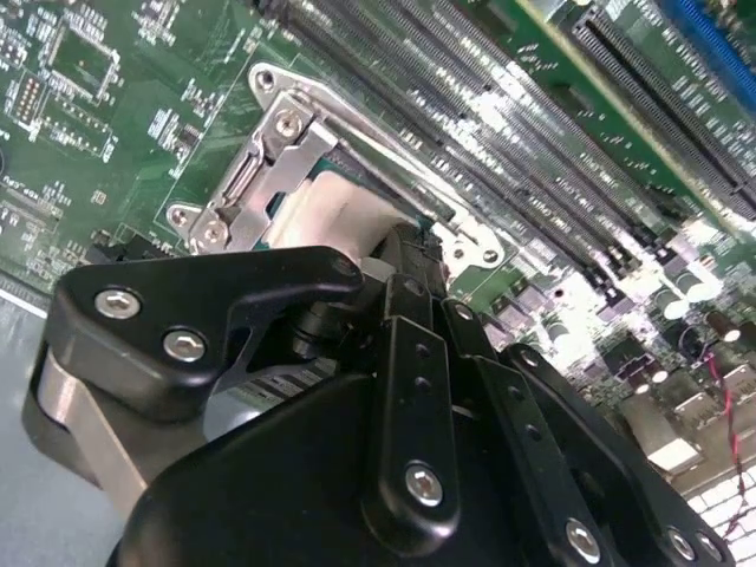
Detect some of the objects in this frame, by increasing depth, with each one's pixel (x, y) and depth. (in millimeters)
1. green RAM module: [515, 32]; 114 mm
2. green motherboard: [554, 117]; 141 mm

